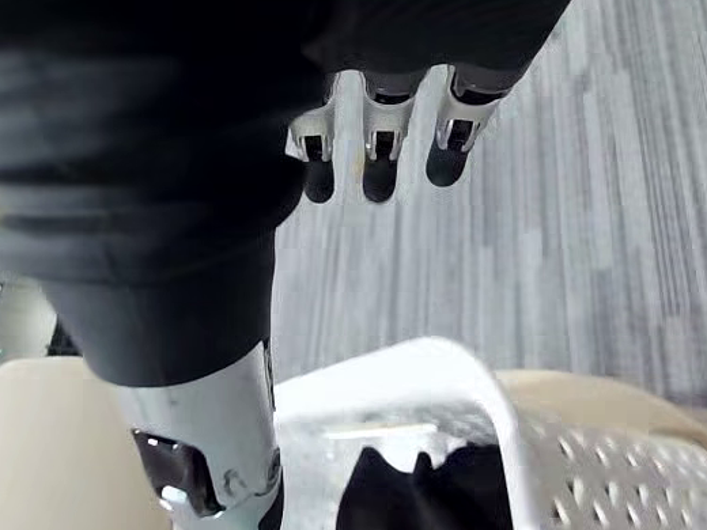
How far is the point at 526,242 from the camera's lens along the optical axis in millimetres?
772

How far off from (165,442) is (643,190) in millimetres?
729

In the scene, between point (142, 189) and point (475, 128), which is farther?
point (475, 128)

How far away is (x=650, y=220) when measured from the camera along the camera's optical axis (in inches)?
23.66

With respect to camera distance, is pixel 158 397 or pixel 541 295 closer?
pixel 158 397

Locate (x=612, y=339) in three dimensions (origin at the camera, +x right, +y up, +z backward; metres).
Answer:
(0.369, -0.107, -0.599)

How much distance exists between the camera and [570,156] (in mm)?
743

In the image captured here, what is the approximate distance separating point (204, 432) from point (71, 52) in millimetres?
57

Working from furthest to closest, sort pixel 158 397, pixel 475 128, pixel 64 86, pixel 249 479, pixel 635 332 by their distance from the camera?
pixel 635 332 → pixel 475 128 → pixel 249 479 → pixel 158 397 → pixel 64 86

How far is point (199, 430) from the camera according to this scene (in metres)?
0.07

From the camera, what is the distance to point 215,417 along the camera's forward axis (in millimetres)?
68

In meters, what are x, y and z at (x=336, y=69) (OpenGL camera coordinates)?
(-0.003, 0.029, -0.063)

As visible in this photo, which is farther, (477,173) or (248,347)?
(477,173)

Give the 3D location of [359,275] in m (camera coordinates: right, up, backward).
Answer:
(0.018, -0.031, -1.270)

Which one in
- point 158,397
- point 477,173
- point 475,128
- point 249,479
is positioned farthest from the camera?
point 477,173

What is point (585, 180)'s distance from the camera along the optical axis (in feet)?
2.32

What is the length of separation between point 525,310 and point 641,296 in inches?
7.19

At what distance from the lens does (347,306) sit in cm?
129.1

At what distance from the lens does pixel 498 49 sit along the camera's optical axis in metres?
0.08

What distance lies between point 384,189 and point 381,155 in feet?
0.09

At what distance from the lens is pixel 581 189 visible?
0.71 meters

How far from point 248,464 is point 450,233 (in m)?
0.91
